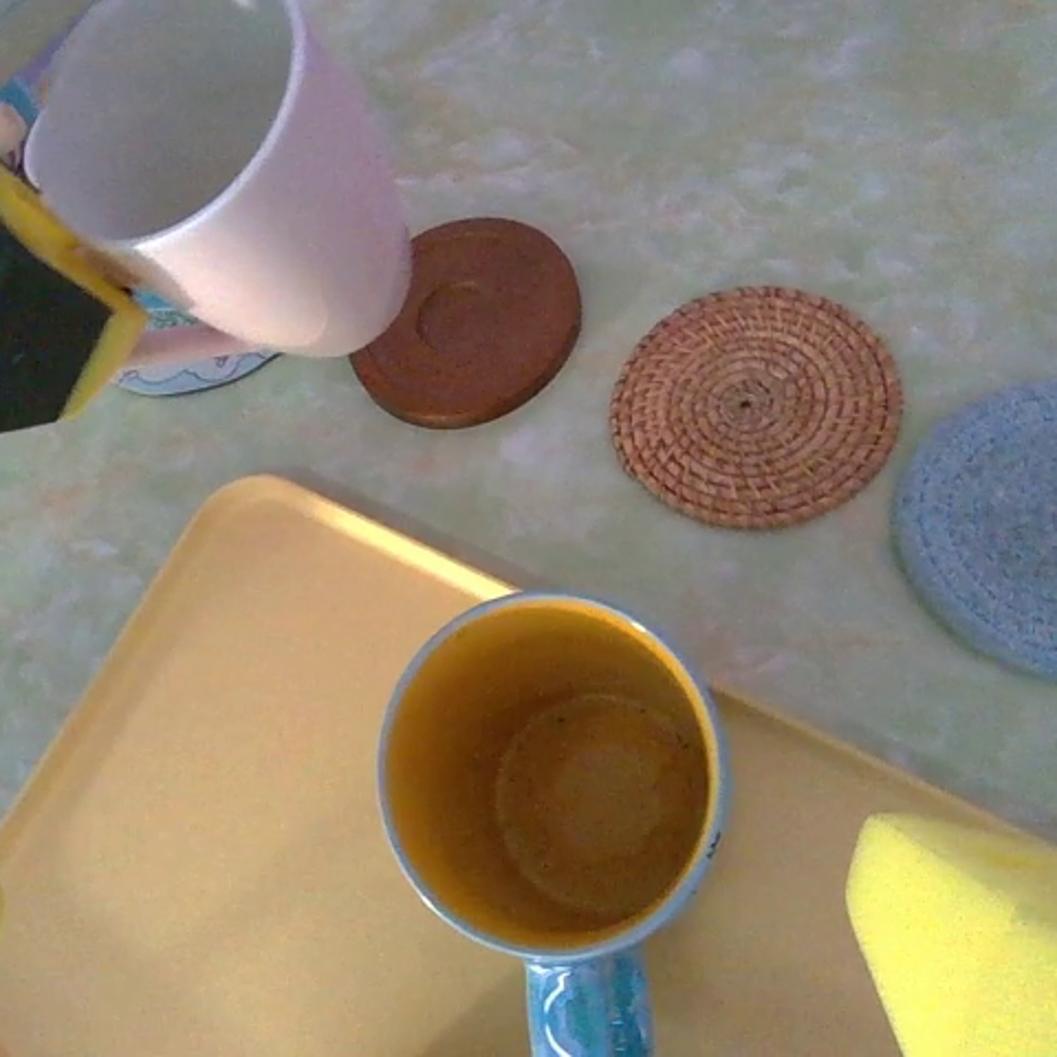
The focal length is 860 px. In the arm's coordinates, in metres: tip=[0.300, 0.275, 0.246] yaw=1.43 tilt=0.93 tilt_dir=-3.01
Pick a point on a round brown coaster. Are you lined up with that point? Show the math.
Round brown coaster: pixel (472, 320)
Where the gripper would land if lowered straight down: (648, 911)
Offset right in the picture ~ -0.046 m
Offset up in the picture ~ 0.250 m
Picture right, in the arm's axes = (cos(yaw), sin(yaw)) = (cos(1.43), sin(1.43)) = (0.140, 0.990)
Picture up, in the arm's axes = (-sin(yaw), cos(yaw)) = (-0.990, 0.140)
Move = offset right * picture right + offset up * picture up = -0.046 * (0.140, 0.990) + 0.250 * (-0.990, 0.140) = (-0.254, -0.011) m
Goal = tip + move = (0.300, 0.275) + (-0.254, -0.011) = (0.046, 0.264) m
Distance to move = sqrt((-0.254)**2 + (-0.011)**2) = 0.254 m
Lined up (within 0.02 m)? 0.254 >= 0.02, so no
